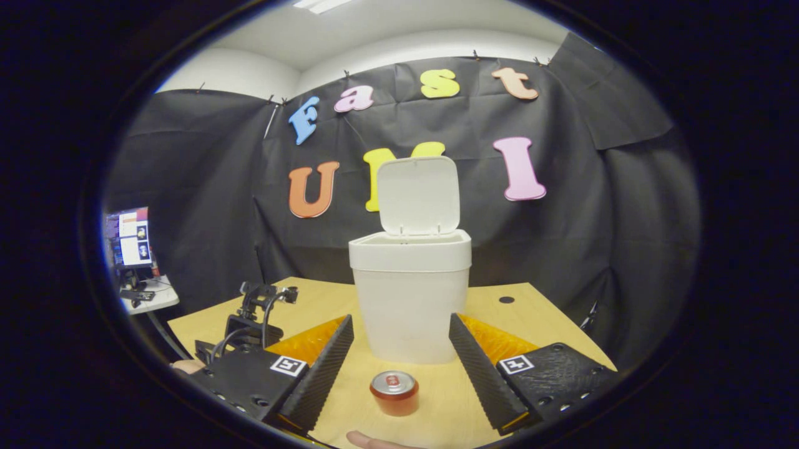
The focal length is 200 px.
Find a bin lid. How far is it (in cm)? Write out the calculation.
Pixel: (417, 179)
Edges: (378, 198), (459, 194)
Apparent size = sqrt((459 - 378)**2 + (198 - 194)**2) = 81 px
Physical size ~ 19.2 cm
Depth = focal length * physical size / apparent size = 200 * 19.2 / 81 = 47.4 cm
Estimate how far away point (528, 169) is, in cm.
60.8
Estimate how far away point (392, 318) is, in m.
0.315
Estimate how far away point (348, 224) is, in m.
0.852
